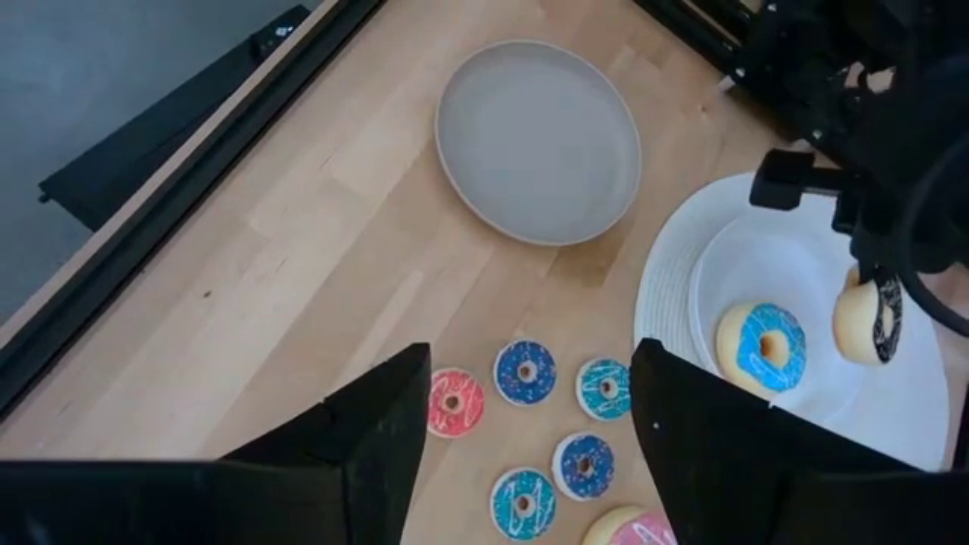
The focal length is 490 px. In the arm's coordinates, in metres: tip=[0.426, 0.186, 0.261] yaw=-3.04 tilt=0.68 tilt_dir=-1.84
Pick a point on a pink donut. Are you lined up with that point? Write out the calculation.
Pink donut: pixel (456, 403)
Spot straight below the gripper: (400, 401)
Offset right in the image ≈ 0.039 m
Offset up in the image ≈ -0.002 m
Image right, in the arm's axes = (cos(yaw), sin(yaw)) = (cos(-3.04), sin(-3.04)) = (-0.995, -0.101)
Image up, in the arm's axes = (-sin(yaw), cos(yaw)) = (0.101, -0.995)
Move = offset right * image right + offset up * image up = 0.039 * (-0.995, -0.101) + (-0.002) * (0.101, -0.995) = (-0.039, -0.002) m
Goal = tip + move = (0.426, 0.186) + (-0.039, -0.002) = (0.387, 0.184) m
Length of the move = sqrt((-0.039)^2 + (-0.002)^2) = 0.039 m
Lined up (within 0.02 m)? 0.039 >= 0.02, so no
